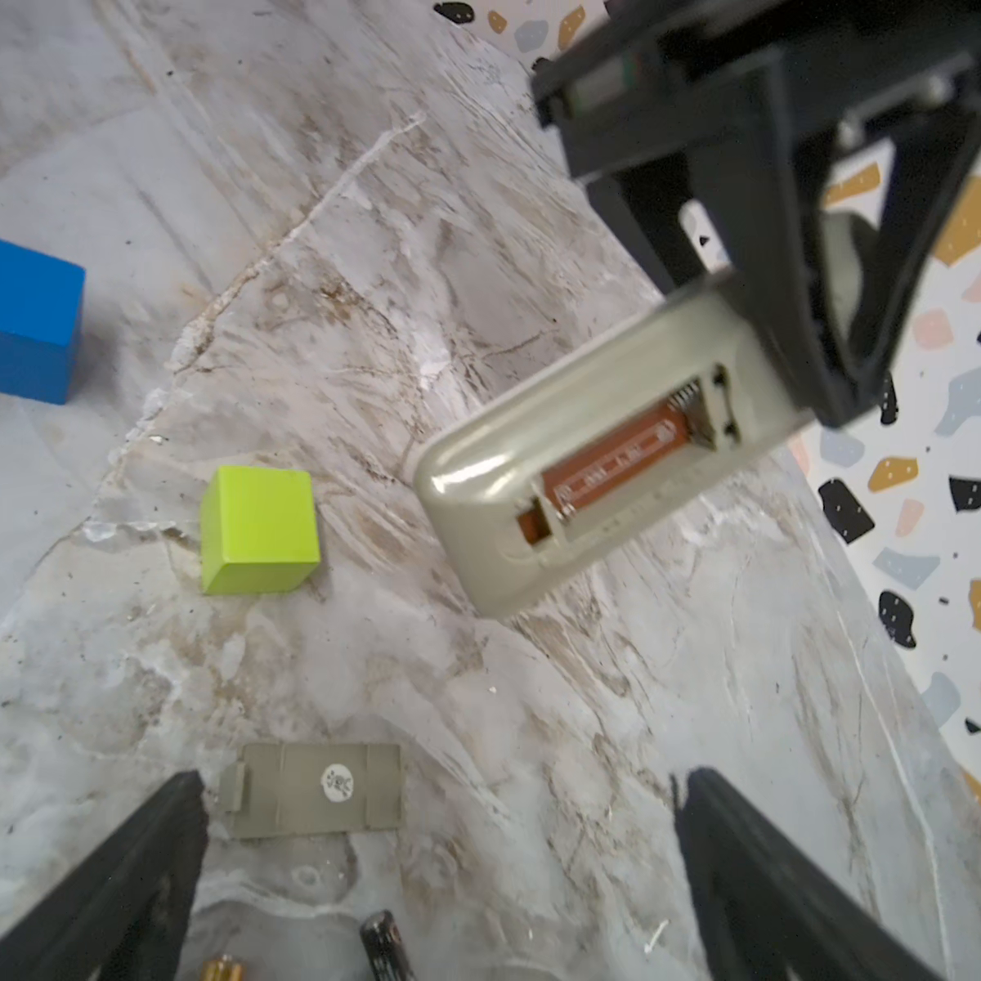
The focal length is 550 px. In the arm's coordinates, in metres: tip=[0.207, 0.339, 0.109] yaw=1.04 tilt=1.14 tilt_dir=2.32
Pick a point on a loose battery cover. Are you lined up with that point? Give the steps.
Loose battery cover: pixel (320, 786)
Spot straight below the gripper: (267, 832)
Gap right in the image: about 0.014 m
Gap up in the image: about 0.012 m
Image right, in the arm's axes = (cos(yaw), sin(yaw)) = (cos(1.04), sin(1.04)) = (0.506, 0.862)
Image up, in the arm's axes = (-sin(yaw), cos(yaw)) = (-0.862, 0.506)
Move = gap right * image right + gap up * image up = 0.014 * (0.506, 0.862) + 0.012 * (-0.862, 0.506) = (-0.003, 0.018) m
Goal = tip + move = (0.207, 0.339) + (-0.003, 0.018) = (0.204, 0.357) m
Length of the move = sqrt((-0.003)^2 + 0.018^2) = 0.018 m
Lined up (within 0.02 m)? 0.018 < 0.02, so yes
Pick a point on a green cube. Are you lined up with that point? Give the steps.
Green cube: pixel (258, 526)
Spot straight below the gripper: (267, 832)
Gap right in the image: about -0.025 m
Gap up in the image: about 0.072 m
Image right, in the arm's axes = (cos(yaw), sin(yaw)) = (cos(1.04), sin(1.04)) = (0.506, 0.862)
Image up, in the arm's axes = (-sin(yaw), cos(yaw)) = (-0.862, 0.506)
Move = gap right * image right + gap up * image up = -0.025 * (0.506, 0.862) + 0.072 * (-0.862, 0.506) = (-0.075, 0.015) m
Goal = tip + move = (0.207, 0.339) + (-0.075, 0.015) = (0.132, 0.354) m
Length of the move = sqrt((-0.075)^2 + 0.015^2) = 0.076 m
Lined up (within 0.02 m)? 0.076 >= 0.02, so no
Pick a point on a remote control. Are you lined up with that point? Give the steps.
Remote control: pixel (521, 509)
Spot straight below the gripper: (267, 832)
Gap right in the image: about 0.019 m
Gap up in the image: about 0.056 m
Image right, in the arm's axes = (cos(yaw), sin(yaw)) = (cos(1.04), sin(1.04)) = (0.506, 0.862)
Image up, in the arm's axes = (-sin(yaw), cos(yaw)) = (-0.862, 0.506)
Move = gap right * image right + gap up * image up = 0.019 * (0.506, 0.862) + 0.056 * (-0.862, 0.506) = (-0.039, 0.045) m
Goal = tip + move = (0.207, 0.339) + (-0.039, 0.045) = (0.168, 0.384) m
Length of the move = sqrt((-0.039)^2 + 0.045^2) = 0.060 m
Lined up (within 0.02 m)? 0.060 >= 0.02, so no
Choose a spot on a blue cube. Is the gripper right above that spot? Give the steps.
Blue cube: pixel (9, 313)
Spot straight below the gripper: (267, 832)
Gap right in the image: about -0.102 m
Gap up in the image: about 0.112 m
Image right, in the arm's axes = (cos(yaw), sin(yaw)) = (cos(1.04), sin(1.04)) = (0.506, 0.862)
Image up, in the arm's axes = (-sin(yaw), cos(yaw)) = (-0.862, 0.506)
Move = gap right * image right + gap up * image up = -0.102 * (0.506, 0.862) + 0.112 * (-0.862, 0.506) = (-0.148, -0.031) m
Goal = tip + move = (0.207, 0.339) + (-0.148, -0.031) = (0.059, 0.308) m
Length of the move = sqrt((-0.148)^2 + (-0.031)^2) = 0.151 m
Lined up (within 0.02 m)? 0.151 >= 0.02, so no
